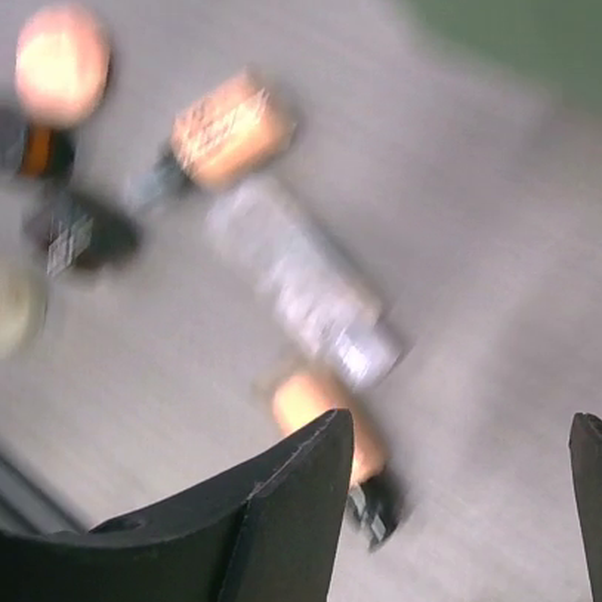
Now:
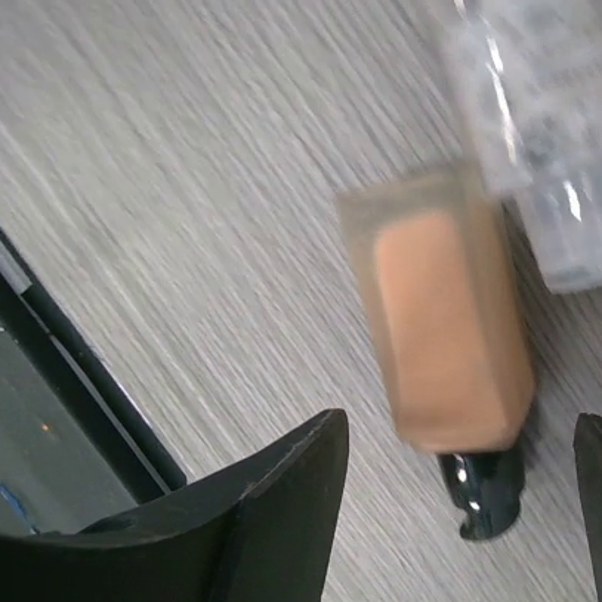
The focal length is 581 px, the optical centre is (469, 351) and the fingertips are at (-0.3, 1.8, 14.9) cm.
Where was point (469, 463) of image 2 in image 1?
[361, 489]
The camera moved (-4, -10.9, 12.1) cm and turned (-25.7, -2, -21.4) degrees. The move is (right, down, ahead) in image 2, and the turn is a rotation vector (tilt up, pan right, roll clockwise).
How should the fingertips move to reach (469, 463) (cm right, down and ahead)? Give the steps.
Match in image 1: (361, 489)
Lens distortion: small
Corrected for the turn = (361, 489) rotated by (25.7, 2, 21.4) degrees = (387, 184)
Disparity in y = 184 - 463 = -279 px
Pixels from centre = 184 - 351 = -167 px
Depth = (focal length · move down - pixels from centre · move ahead) / disparity = (581 · (-10.9) - (-167) · 12.1) / (-279) = (-6332.9 - (-2020.7)) / (-279) = -4312.2 / (-279) = 15.5 cm
Right of the camera = (x - centre x) · depth / focal length = (469 - 469) · 15.5 / 581 = 0.0 cm
Down from the camera = (y - centre y) · depth / focal length = (463 - 351) · 15.5 / 581 = 3.0 cm
Offset = (right, down, depth) - fingertips = (0.0, 3.0, 15.5) - (-0.3, 1.8, 14.9) = (0.3, 1.2, 0.6) cm
Would the fingertips close on that exact spot? maybe
